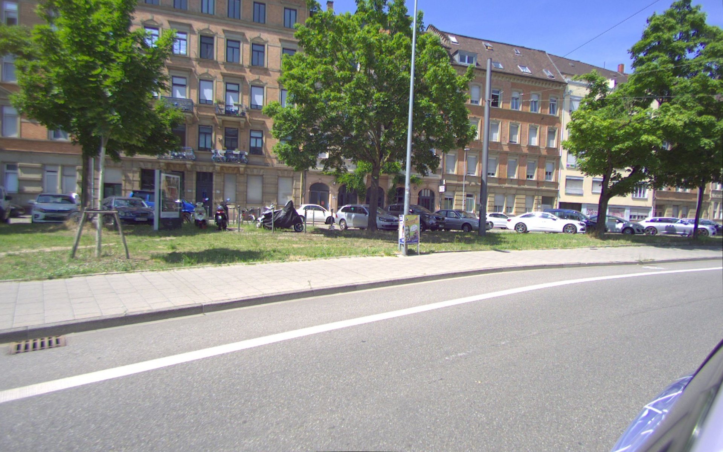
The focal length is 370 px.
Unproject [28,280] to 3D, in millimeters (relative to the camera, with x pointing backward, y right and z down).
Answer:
(-6471, -5678, 976)

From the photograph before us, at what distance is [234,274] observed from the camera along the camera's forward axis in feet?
25.3

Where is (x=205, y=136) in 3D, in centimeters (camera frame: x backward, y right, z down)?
(-2980, -1209, -650)

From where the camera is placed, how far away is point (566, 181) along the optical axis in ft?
130

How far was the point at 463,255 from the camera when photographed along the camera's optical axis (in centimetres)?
1218

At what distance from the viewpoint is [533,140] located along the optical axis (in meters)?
38.5

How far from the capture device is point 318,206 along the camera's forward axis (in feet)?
98.8

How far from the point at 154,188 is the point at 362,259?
946 cm

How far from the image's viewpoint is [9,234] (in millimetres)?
12331

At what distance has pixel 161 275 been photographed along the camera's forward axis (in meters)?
7.37

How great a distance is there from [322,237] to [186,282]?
346 inches

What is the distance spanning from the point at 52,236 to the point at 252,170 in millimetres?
19084

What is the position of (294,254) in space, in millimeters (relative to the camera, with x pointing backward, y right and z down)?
(-10691, -1774, 912)

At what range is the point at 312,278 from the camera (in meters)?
7.74

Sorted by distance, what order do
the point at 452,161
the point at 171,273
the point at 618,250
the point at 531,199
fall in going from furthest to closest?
the point at 531,199 > the point at 452,161 > the point at 618,250 > the point at 171,273

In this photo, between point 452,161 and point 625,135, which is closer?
point 625,135

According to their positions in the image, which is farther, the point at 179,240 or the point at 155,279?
the point at 179,240

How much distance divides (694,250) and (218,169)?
98.2ft

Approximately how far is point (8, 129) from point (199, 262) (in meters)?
28.1

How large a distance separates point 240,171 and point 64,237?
61.7 feet

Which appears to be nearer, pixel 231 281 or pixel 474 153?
pixel 231 281

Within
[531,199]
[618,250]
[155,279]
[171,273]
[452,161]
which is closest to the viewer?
[155,279]

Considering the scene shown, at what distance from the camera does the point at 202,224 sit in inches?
644
